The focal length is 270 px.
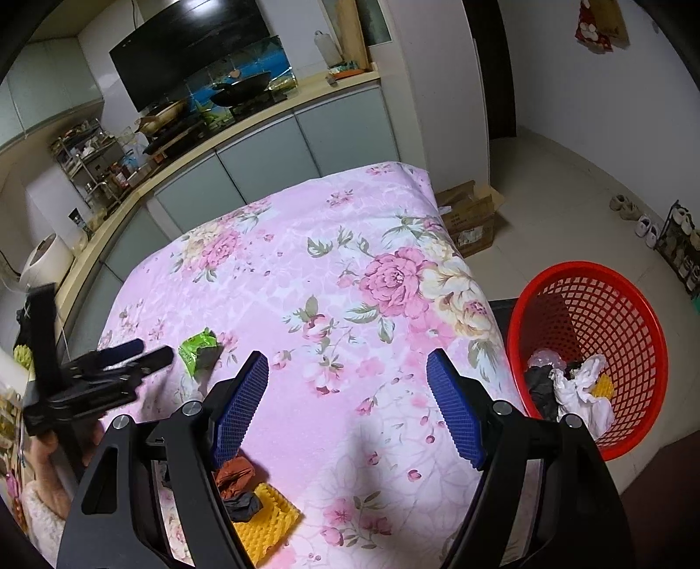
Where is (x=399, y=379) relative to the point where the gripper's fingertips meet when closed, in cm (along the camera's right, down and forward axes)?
(3.9, 3.5, 6.8)

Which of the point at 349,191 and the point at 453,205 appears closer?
the point at 349,191

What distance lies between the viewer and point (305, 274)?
1.006 feet

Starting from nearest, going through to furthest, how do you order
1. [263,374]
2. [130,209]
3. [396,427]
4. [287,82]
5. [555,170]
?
[263,374]
[396,427]
[130,209]
[287,82]
[555,170]

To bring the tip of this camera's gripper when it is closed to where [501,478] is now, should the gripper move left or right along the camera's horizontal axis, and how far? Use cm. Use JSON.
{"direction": "right", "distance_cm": 3.6}

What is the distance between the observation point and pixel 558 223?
1047 mm

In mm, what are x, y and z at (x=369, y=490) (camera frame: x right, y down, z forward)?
(15, 141, 147)

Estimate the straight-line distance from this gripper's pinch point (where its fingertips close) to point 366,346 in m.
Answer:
0.099

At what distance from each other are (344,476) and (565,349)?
354 millimetres

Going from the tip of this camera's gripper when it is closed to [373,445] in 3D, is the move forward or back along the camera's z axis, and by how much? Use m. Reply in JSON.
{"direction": "forward", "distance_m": 0.040}

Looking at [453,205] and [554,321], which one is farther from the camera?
[453,205]

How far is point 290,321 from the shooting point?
0.886ft

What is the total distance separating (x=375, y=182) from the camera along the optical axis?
0.395 meters

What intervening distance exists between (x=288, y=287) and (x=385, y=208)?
16.1 centimetres

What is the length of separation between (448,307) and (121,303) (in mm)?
595

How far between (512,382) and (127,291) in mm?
657

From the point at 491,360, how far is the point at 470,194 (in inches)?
40.52

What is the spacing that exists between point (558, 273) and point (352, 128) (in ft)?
3.487

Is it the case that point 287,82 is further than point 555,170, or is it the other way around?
point 555,170

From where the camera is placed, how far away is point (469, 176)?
1006 mm

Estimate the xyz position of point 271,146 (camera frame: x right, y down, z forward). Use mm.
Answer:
(-317, -592, 990)

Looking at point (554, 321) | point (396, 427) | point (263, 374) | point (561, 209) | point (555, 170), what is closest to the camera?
point (263, 374)

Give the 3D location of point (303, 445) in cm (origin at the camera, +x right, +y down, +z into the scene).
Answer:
(-3.5, 12.5, 18.5)

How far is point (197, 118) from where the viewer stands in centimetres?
104.8

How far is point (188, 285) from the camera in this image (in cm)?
37.5

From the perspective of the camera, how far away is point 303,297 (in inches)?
11.21

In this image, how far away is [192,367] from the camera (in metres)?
0.241
